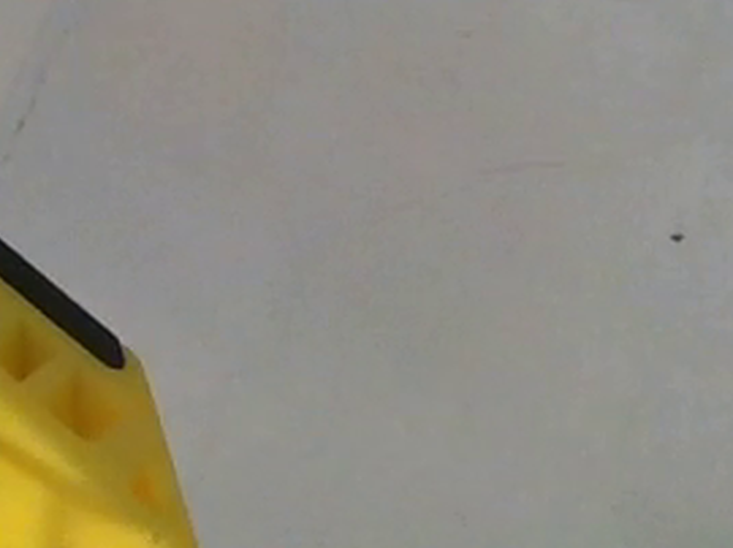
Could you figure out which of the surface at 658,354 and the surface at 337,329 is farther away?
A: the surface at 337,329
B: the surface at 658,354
A
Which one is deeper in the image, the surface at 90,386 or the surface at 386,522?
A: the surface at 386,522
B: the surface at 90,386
A
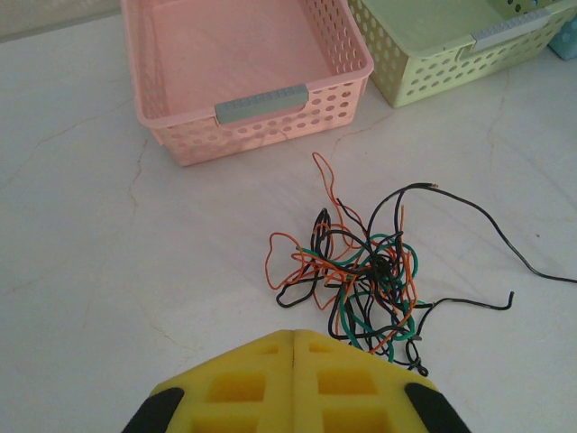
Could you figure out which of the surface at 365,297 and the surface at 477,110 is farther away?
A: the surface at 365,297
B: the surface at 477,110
B
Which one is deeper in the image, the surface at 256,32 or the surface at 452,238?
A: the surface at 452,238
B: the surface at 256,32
B
